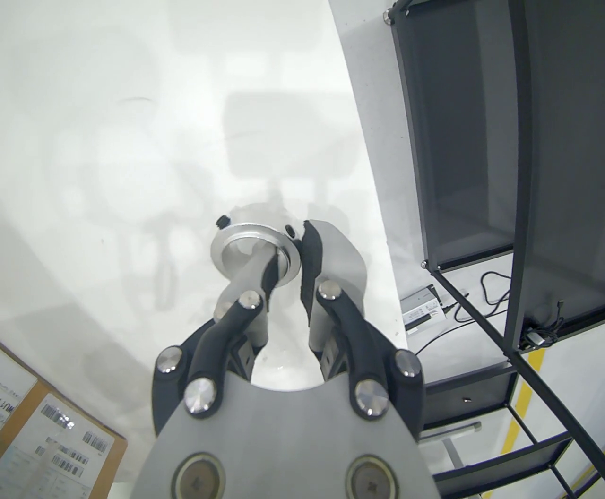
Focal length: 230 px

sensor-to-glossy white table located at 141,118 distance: 4.2 inches
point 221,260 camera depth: 5.3 inches
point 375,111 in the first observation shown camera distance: 25.9 inches
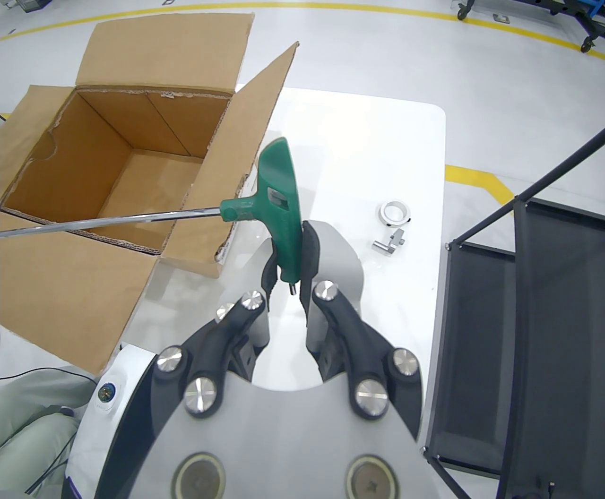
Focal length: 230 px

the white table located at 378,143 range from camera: 17.2 inches
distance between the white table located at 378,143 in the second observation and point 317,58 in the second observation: 54.6 inches
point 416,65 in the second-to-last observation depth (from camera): 22.3 inches
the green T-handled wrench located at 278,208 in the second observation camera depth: 4.1 inches
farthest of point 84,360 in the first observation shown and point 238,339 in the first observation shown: point 84,360 in the first observation shown
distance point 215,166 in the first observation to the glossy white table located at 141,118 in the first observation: 1.6 inches
